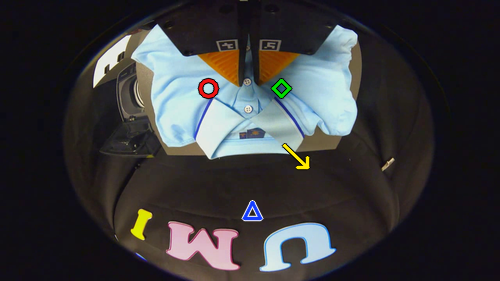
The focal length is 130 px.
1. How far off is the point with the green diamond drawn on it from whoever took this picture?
148 mm
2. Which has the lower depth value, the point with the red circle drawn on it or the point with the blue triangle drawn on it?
the point with the red circle drawn on it
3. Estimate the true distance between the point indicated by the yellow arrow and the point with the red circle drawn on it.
657 mm
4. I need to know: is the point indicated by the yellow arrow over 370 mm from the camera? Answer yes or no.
yes
